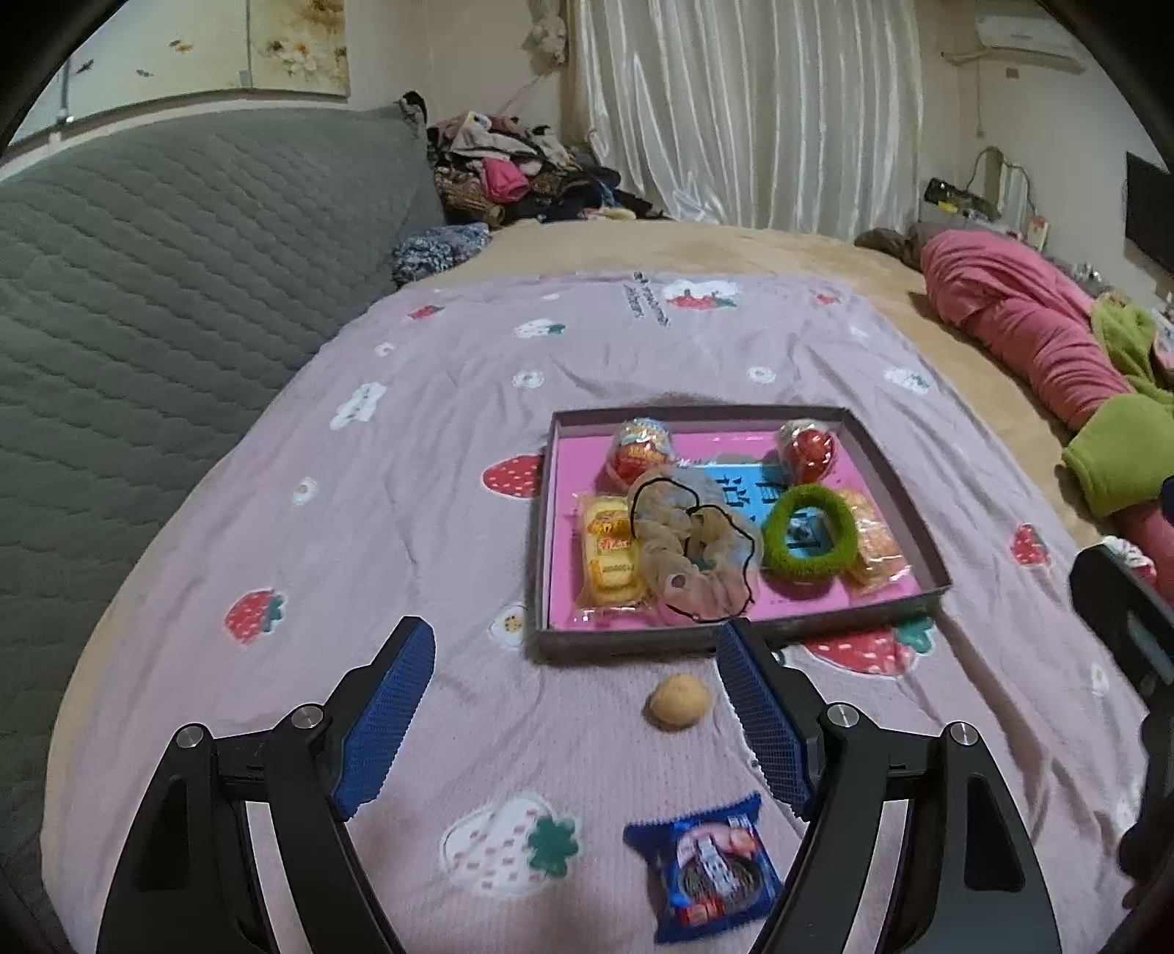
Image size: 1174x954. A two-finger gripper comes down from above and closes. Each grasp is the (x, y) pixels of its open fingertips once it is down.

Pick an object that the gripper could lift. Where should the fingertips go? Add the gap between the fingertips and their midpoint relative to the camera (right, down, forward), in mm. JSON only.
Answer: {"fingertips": [[638, 685], [720, 723]], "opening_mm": 55, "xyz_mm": [59, 121, 248]}

